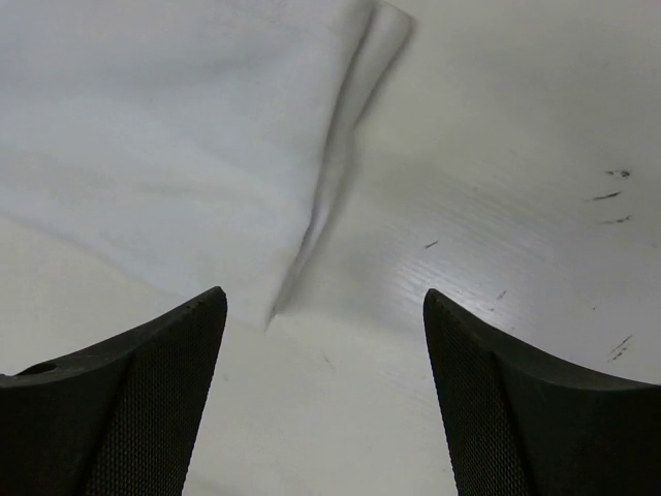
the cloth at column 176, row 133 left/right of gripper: left
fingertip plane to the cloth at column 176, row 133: 9 cm
